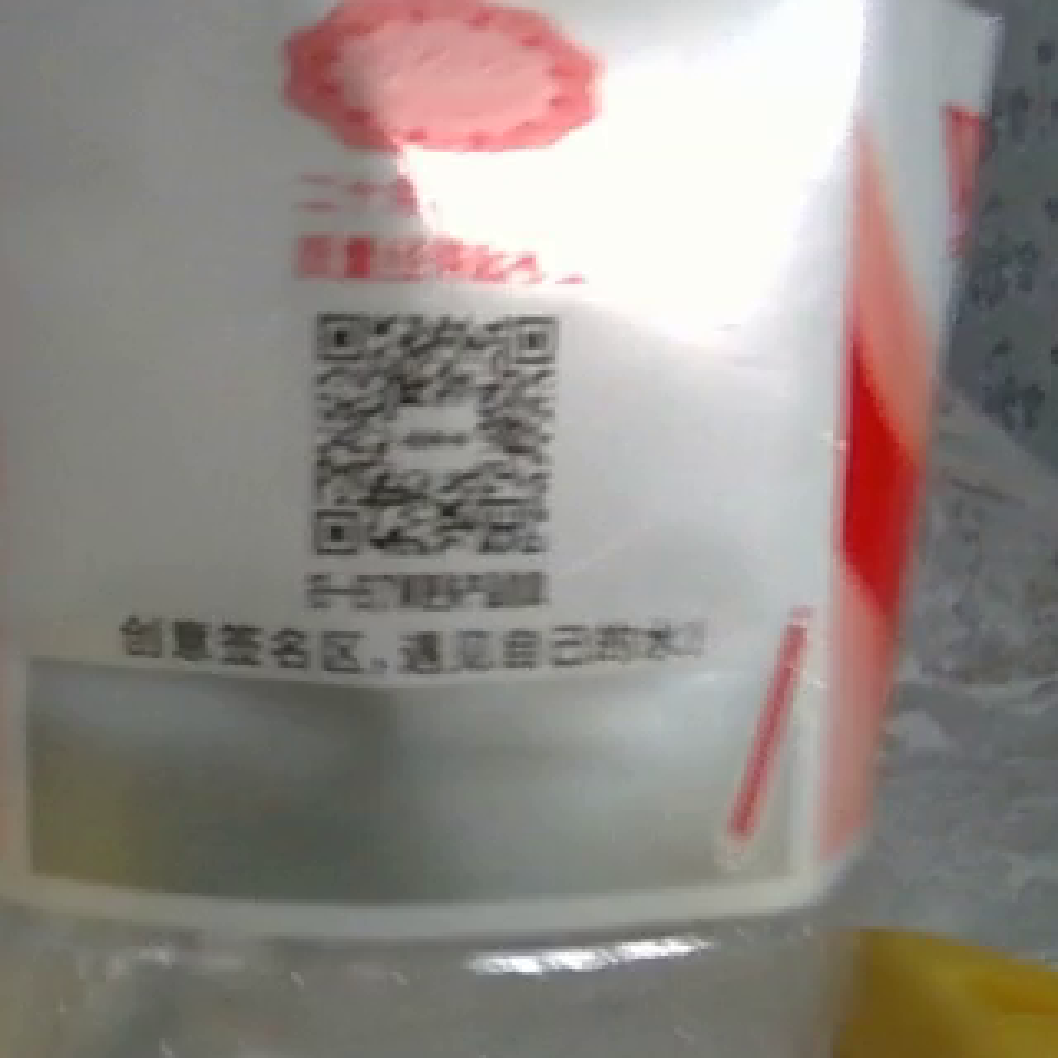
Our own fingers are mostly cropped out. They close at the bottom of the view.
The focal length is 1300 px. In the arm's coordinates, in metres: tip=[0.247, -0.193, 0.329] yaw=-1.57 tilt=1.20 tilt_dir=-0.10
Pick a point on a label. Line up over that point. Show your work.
Label: pixel (428, 299)
Going straight down, the gripper lands at: (378, 1012)
Error right in the image ≈ -0.011 m (measured in the arm's xy plane; from this camera angle, the point appears right of the landing spot)
Error up in the image ≈ 0.014 m
Image right, in the arm's axes = (cos(yaw), sin(yaw)) = (cos(-1.57), sin(-1.57)) = (0.001, -1.000)
Image up, in the arm's axes = (-sin(yaw), cos(yaw)) = (1.000, 0.001)
Move = error right × image right + error up × image up = -0.011 × (0.001, -1.000) + 0.014 × (1.000, 0.001) = (0.014, 0.011) m
Goal = tip + move = (0.247, -0.193) + (0.014, 0.011) = (0.261, -0.182) m
Length of the move = √(0.014² + 0.011²) = 0.018 m
Lined up already (within 0.02 m)? 0.018 < 0.02, so yes
